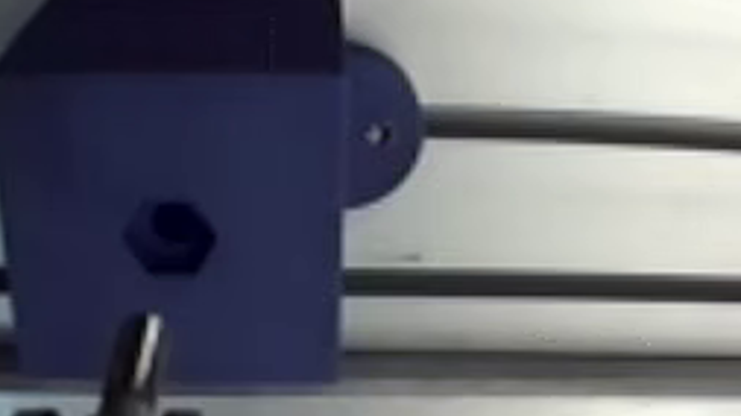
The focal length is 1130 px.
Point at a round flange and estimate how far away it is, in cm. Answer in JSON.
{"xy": [379, 118], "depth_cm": 28.7}
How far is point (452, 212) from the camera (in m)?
0.312
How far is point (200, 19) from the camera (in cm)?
25.1
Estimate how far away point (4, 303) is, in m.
0.330
